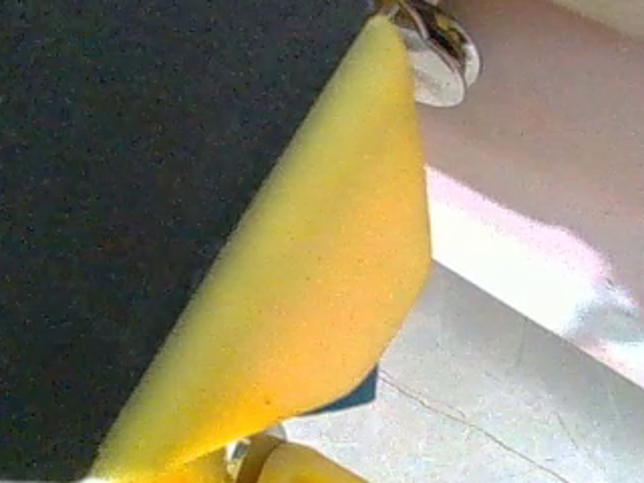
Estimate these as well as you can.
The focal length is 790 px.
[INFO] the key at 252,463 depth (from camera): 87 mm
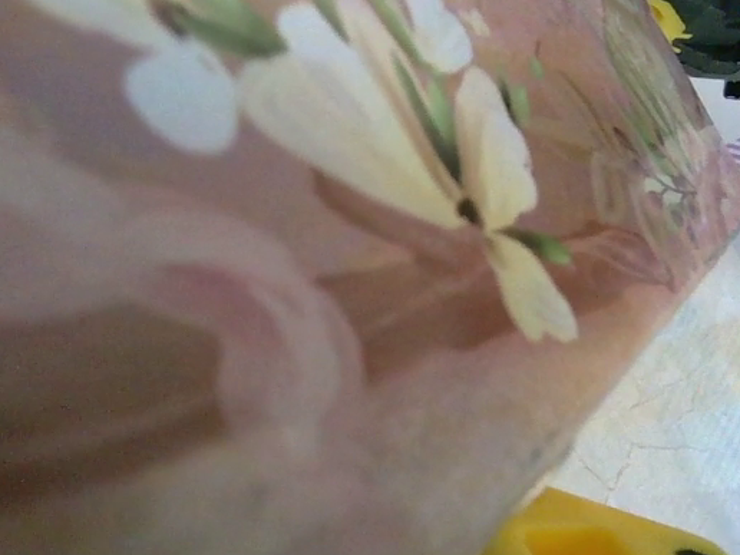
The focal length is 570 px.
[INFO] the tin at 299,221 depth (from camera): 53 mm
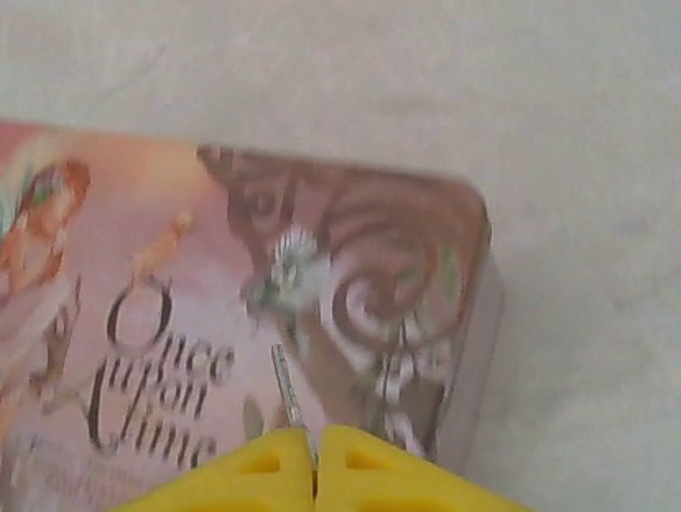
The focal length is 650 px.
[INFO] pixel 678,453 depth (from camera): 238 mm
